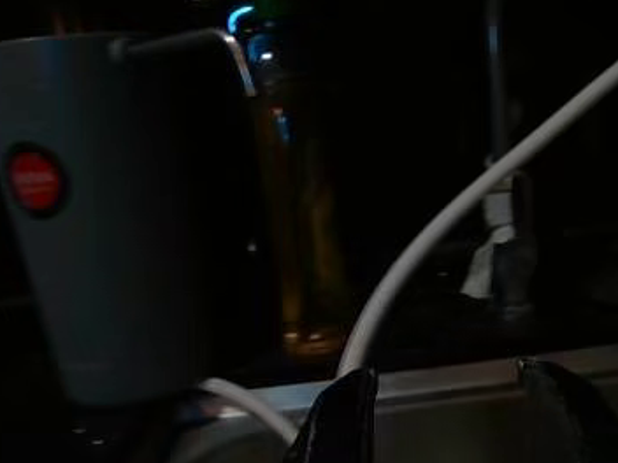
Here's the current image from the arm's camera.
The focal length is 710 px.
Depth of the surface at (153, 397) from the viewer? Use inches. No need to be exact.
19
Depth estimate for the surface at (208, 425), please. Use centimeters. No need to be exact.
47
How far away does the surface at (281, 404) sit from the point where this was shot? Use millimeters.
472
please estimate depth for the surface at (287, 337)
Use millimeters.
536
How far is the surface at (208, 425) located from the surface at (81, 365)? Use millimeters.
91
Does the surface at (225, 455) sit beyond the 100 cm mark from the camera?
No.
